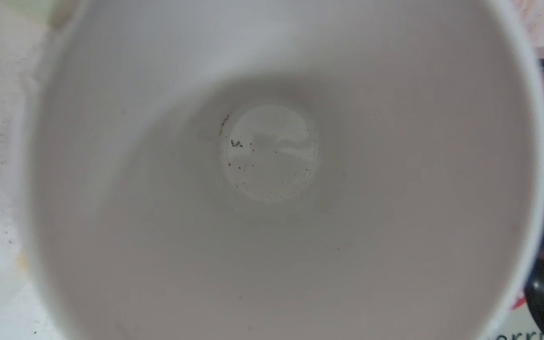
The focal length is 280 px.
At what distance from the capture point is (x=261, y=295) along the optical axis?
9.0 cm

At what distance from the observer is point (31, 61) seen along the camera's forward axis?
0.484 ft

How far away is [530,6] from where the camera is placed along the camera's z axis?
0.168 metres

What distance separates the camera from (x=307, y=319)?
0.267 feet

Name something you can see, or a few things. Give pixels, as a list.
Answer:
- light blue mug [277,174]

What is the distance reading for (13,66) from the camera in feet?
0.483

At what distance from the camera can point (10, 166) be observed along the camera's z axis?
151 mm
